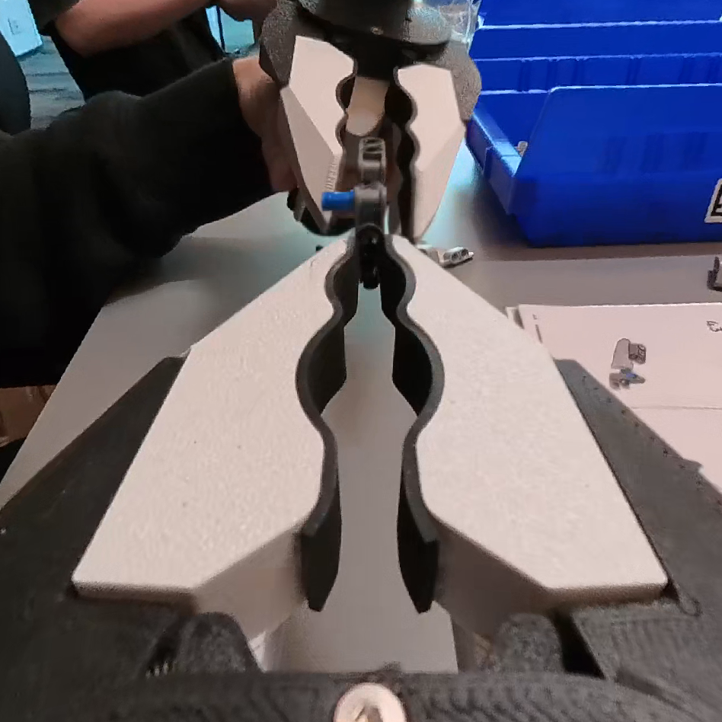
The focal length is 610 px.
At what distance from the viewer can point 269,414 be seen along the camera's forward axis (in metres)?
0.09

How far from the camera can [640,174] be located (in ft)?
1.15

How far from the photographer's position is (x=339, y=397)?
27.9cm

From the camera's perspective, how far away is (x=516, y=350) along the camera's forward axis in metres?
0.10

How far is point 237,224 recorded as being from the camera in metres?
0.42

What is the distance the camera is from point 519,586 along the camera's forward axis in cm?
6.7

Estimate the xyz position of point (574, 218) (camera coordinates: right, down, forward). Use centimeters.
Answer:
(13.2, -9.0, 37.1)

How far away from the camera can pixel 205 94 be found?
0.32m

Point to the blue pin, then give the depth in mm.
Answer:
[334,200], 149 mm

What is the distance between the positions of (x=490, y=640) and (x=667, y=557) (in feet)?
0.07

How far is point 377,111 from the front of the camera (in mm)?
262

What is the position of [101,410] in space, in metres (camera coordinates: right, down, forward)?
(-0.115, 0.020, 0.276)
